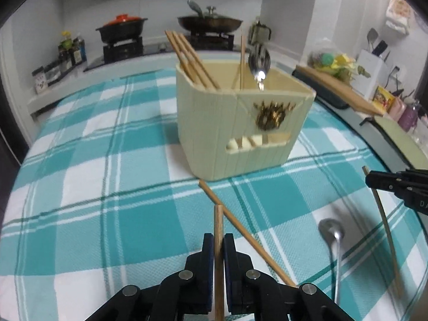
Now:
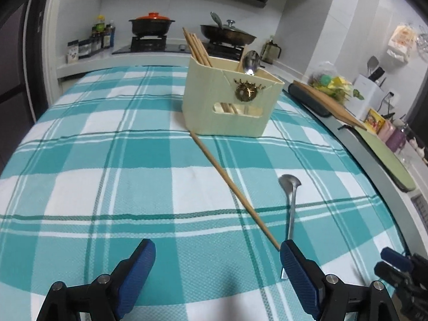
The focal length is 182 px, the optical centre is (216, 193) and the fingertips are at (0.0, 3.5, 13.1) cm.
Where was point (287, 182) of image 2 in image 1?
[329, 233]
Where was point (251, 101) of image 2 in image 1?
[277, 127]
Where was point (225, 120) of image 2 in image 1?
[243, 158]
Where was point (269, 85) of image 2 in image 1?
[299, 102]
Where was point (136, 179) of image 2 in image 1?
[149, 279]
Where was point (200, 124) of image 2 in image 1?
[211, 169]
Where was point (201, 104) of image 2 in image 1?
[210, 143]
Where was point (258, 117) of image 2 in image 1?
[285, 143]
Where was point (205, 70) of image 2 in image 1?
[209, 96]
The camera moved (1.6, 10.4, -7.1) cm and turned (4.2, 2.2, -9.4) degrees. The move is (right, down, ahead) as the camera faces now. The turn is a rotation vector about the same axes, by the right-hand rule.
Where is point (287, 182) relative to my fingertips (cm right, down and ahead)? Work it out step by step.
Match in image 1: (329, 233)
Lens distortion: too large to triangulate
Depth ≈ 26.7 cm
Right of the camera ≈ 11.0 cm
Down from the camera ≈ -1.7 cm
From the fingertips = (right, down, depth) - fingertips = (11.0, -1.7, 26.7) - (0.0, 3.5, 13.1) = (11.0, -5.2, 13.6) cm
Is that point where the fingertips would close? no
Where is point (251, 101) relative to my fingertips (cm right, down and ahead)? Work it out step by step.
Match in image 1: (277, 127)
Lens distortion: too large to triangulate
Depth ≈ 27.6 cm
Right of the camera ≈ 5.9 cm
Down from the camera ≈ -15.5 cm
From the fingertips = (right, down, depth) - fingertips = (5.9, -15.5, 27.6) - (0.0, 3.5, 13.1) = (5.9, -19.0, 14.5) cm
Is that point where the fingertips would close? no
